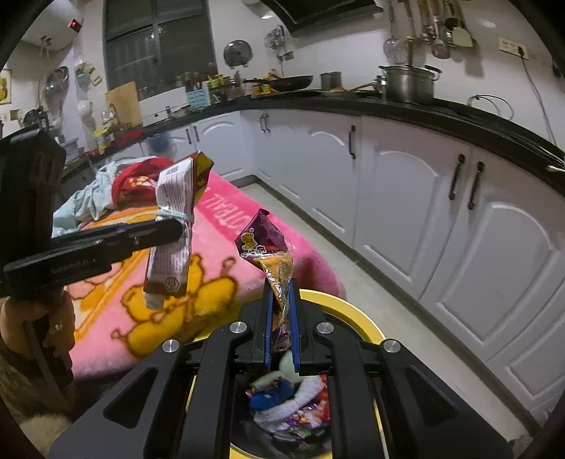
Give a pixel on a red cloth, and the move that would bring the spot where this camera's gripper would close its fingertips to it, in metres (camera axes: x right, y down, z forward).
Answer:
(138,177), offset (-0.417, -0.195, 0.391)

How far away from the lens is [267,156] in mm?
1459

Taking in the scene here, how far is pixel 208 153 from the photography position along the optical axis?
1576 millimetres

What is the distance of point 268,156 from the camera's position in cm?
142.6

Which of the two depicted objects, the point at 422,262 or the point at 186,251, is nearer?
the point at 186,251

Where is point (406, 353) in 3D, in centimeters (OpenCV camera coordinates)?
(4.6, 4.5, 6.0)

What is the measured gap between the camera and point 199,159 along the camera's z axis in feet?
0.521

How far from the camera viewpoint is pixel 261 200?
1640 mm

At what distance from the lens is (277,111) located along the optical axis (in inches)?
42.26

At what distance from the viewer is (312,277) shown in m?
0.356

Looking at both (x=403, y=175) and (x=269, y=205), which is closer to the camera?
(x=403, y=175)

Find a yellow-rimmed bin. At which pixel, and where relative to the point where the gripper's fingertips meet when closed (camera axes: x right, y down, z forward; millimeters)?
(357, 314), offset (105, 79, 143)

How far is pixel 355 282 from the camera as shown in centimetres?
92.5

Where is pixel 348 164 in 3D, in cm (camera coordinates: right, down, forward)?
(25.8, -25.8, 77.7)

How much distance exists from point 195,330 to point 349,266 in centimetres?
87.2

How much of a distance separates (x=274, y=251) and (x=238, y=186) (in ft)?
5.926

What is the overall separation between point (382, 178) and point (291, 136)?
0.589 metres

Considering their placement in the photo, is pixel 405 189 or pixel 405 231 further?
pixel 405 231

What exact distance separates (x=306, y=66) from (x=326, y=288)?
177.0 cm
